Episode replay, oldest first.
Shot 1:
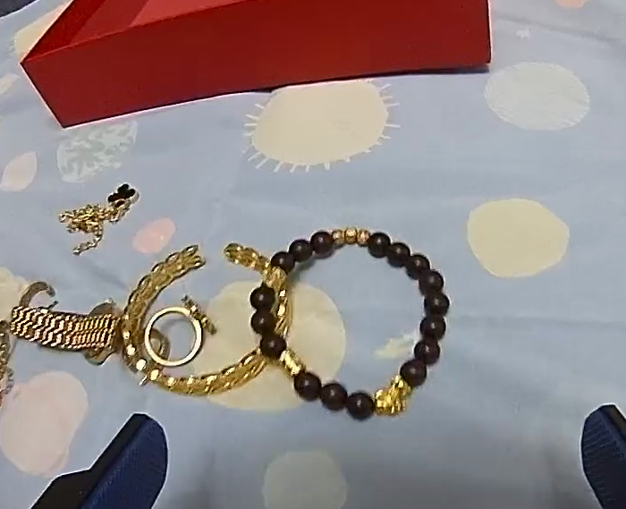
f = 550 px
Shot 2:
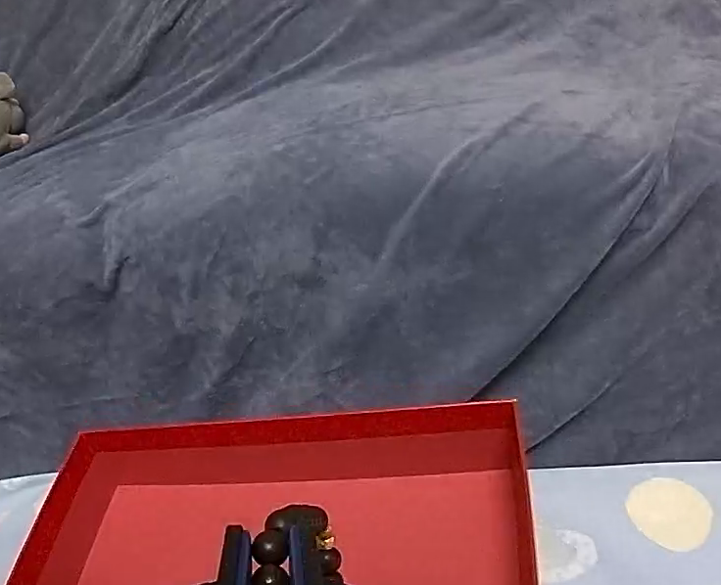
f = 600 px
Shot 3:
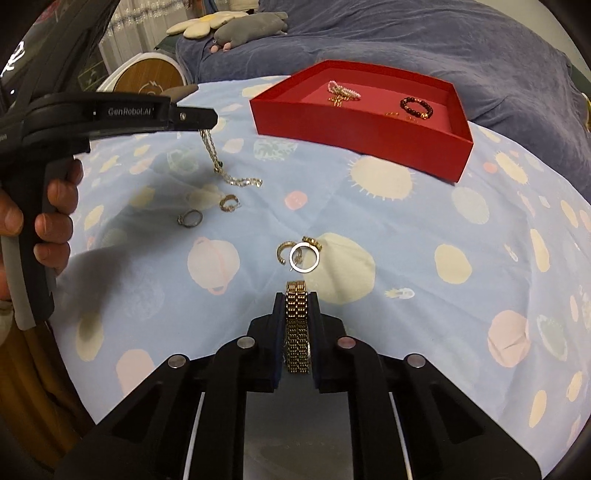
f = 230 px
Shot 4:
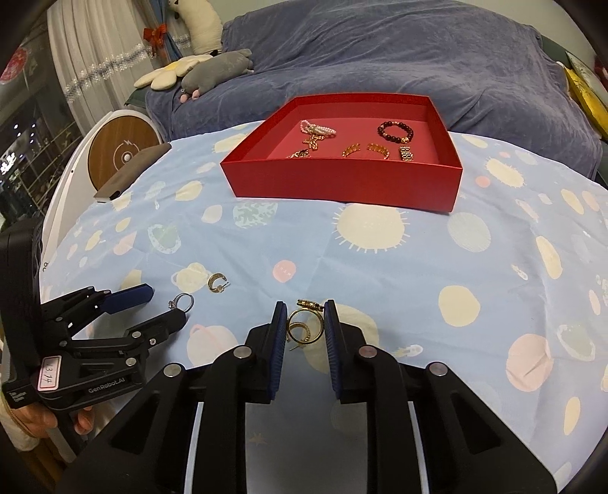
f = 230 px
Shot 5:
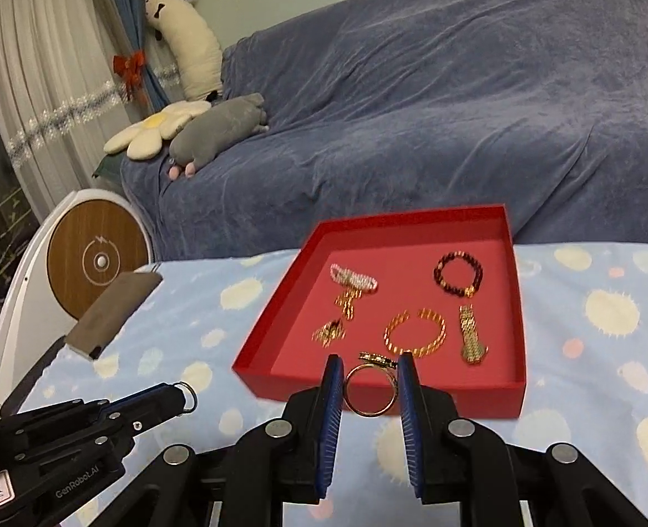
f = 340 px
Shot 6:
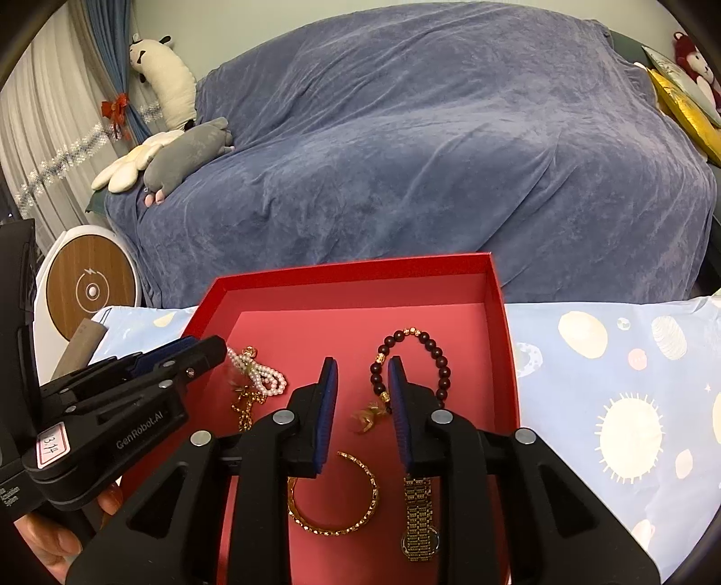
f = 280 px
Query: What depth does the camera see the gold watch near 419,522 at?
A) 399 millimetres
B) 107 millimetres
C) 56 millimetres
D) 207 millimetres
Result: B
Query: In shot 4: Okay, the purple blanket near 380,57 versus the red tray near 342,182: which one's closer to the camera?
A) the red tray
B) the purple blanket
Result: A
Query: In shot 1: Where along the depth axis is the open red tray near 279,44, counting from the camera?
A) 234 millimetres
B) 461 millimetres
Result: A
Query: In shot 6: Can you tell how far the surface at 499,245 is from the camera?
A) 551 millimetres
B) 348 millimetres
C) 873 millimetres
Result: A
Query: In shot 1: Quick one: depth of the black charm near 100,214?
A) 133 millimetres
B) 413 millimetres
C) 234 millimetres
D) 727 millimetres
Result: C
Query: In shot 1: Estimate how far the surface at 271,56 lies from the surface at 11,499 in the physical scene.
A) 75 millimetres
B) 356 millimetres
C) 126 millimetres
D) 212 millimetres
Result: D
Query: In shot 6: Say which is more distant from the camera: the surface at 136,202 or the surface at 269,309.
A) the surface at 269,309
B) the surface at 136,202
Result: B
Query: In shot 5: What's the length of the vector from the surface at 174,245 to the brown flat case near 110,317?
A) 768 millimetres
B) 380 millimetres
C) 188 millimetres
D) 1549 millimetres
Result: A
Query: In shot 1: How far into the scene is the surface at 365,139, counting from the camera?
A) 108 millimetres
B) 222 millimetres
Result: B
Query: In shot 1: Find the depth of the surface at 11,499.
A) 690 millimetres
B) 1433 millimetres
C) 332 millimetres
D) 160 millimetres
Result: D
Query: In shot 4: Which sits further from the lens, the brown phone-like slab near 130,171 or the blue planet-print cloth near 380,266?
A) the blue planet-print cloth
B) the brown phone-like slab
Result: B
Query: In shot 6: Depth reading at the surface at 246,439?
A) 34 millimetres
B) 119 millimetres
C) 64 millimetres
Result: C
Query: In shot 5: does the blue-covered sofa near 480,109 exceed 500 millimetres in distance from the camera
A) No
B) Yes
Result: B
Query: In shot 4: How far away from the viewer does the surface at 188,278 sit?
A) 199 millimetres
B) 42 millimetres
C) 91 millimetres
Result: A
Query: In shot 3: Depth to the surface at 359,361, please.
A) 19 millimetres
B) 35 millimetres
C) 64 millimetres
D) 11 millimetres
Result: C
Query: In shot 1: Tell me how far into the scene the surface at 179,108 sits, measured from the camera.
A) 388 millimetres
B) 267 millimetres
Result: B
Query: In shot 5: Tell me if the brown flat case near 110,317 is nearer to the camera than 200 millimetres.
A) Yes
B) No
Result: B
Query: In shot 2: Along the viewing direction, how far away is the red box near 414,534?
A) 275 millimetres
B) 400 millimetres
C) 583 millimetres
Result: A
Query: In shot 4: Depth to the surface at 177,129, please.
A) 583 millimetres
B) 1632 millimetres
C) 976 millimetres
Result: C
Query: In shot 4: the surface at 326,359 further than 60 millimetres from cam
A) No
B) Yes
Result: B
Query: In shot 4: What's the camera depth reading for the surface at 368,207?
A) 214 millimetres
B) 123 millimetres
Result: A
